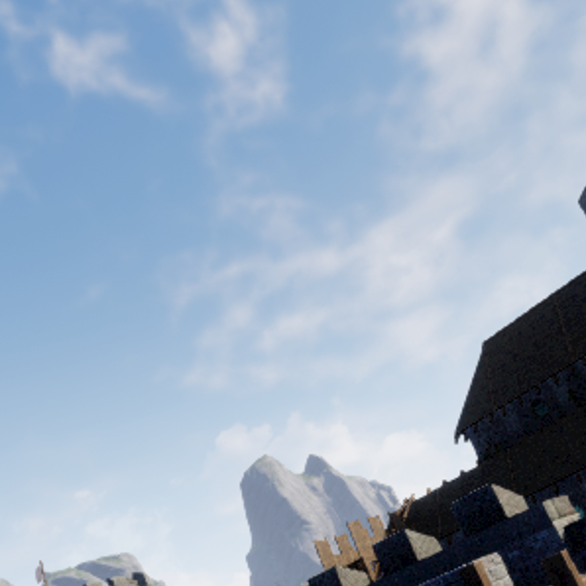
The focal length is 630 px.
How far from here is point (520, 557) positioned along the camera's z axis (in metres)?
13.2

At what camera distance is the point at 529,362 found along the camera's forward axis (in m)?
39.6

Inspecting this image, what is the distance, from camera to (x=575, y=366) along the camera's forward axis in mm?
36925

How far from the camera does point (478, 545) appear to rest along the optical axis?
14.0 m

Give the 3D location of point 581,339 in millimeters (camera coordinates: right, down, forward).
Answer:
(17491, 2993, 37113)

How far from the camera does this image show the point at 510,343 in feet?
139

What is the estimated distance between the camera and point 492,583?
10.3m

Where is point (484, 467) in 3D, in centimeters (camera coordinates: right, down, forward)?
(1235, 1131, 3843)

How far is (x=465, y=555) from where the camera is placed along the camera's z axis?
46.6 ft

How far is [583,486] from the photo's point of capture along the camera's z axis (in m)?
32.2

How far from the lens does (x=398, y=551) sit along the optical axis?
53.5 feet

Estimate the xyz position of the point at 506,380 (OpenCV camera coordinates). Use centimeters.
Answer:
(1420, 600, 4049)
